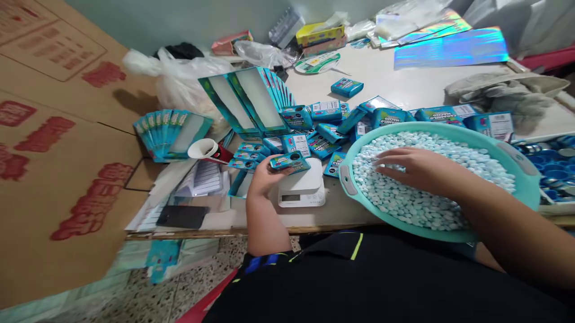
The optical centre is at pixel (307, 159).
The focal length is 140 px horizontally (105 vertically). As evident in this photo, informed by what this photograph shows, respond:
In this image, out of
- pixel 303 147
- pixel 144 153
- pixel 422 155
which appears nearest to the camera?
pixel 422 155

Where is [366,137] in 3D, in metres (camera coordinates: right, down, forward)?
(0.145, -0.073, 0.353)

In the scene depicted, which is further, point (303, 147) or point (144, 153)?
point (144, 153)

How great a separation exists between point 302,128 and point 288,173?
23.0 centimetres

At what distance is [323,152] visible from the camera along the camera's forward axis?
0.43m

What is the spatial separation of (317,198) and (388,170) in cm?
20.5

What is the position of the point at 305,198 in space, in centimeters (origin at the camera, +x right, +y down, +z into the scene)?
(-0.4, 13.8, 39.0)

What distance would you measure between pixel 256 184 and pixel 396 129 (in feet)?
1.25

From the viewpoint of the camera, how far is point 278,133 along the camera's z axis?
0.51 metres

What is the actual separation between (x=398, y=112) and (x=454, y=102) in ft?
0.81

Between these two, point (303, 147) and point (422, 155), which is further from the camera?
point (303, 147)

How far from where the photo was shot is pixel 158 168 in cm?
57.1

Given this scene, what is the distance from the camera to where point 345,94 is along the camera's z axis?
1.789 feet

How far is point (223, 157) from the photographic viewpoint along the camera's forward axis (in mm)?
461

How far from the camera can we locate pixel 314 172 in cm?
41.1

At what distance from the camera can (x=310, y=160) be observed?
16.81 inches

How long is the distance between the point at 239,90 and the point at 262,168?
0.963 ft

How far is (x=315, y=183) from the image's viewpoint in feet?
1.30

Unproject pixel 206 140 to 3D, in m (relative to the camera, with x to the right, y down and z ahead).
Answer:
(-0.306, -0.078, 0.436)

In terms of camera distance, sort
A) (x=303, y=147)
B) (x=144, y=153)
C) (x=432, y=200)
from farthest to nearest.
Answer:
1. (x=144, y=153)
2. (x=303, y=147)
3. (x=432, y=200)

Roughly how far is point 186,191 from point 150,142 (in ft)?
0.91

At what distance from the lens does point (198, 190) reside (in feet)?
1.58
